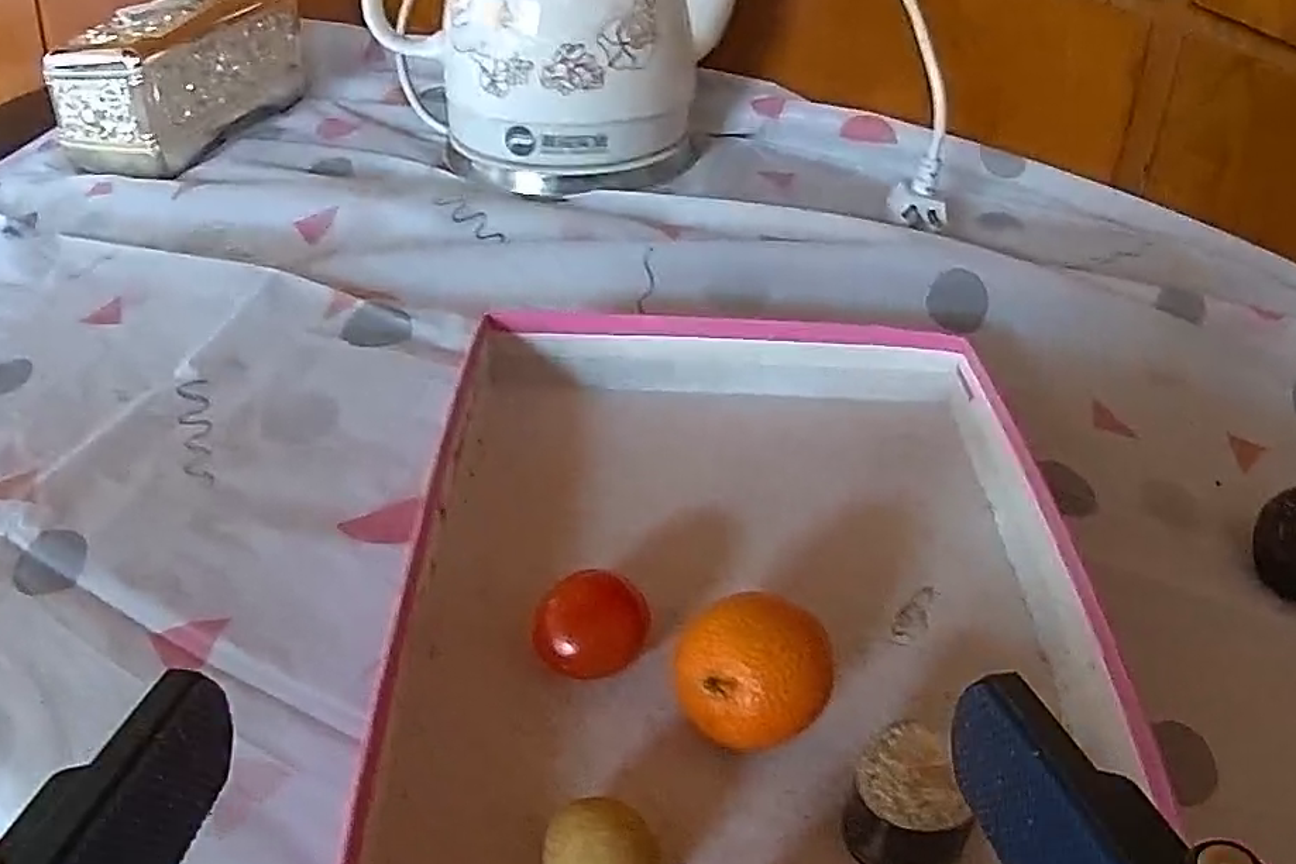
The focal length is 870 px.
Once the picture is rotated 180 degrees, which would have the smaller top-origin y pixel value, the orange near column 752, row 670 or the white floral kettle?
the orange

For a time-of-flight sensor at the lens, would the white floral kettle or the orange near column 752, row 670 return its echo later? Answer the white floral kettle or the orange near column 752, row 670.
the white floral kettle

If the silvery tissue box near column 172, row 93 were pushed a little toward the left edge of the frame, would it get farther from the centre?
yes

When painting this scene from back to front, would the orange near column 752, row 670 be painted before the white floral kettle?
no

